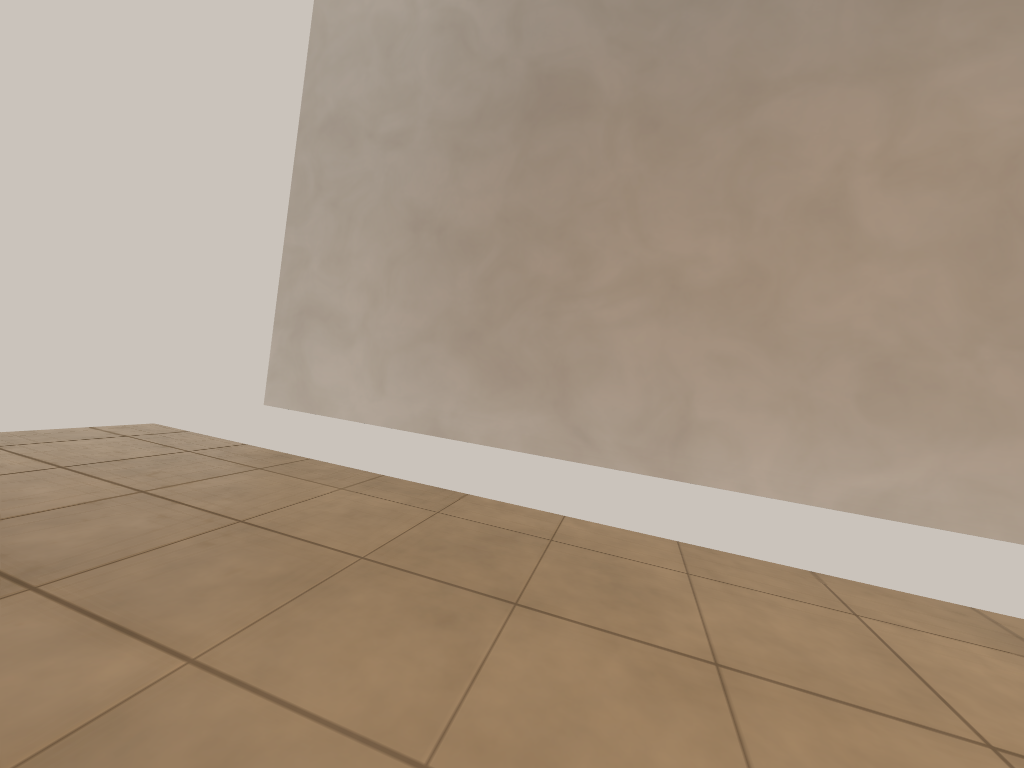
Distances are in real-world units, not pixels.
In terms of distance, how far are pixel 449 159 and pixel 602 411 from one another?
162.2cm

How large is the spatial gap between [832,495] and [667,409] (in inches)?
28.76

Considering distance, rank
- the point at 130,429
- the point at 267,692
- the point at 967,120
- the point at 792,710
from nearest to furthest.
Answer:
the point at 267,692
the point at 792,710
the point at 130,429
the point at 967,120

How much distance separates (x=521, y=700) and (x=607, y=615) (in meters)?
0.25

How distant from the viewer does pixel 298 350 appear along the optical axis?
248.2cm

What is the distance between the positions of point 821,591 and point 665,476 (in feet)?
3.27

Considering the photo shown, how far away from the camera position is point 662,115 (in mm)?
1896

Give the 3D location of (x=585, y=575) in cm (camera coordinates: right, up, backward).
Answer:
(14.5, -37.8, -78.3)

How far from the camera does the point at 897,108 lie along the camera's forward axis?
1631mm

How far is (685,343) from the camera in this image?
1.84m

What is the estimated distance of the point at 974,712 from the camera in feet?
1.75

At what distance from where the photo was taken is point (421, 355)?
7.321 feet

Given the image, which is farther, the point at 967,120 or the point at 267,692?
the point at 967,120

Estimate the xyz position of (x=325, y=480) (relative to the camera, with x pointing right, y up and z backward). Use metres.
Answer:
(-0.549, -0.284, -1.168)

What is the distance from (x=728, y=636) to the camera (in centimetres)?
63.7

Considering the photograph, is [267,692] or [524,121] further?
[524,121]

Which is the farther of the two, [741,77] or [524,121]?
[524,121]

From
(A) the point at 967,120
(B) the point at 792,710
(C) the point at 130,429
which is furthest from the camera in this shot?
(A) the point at 967,120

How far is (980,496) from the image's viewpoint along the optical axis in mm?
1521

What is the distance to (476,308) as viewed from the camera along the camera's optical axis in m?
2.14

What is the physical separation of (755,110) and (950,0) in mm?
758

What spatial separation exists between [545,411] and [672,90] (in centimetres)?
165.1

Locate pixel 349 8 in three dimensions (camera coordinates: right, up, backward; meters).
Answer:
(-1.001, 2.313, -2.444)
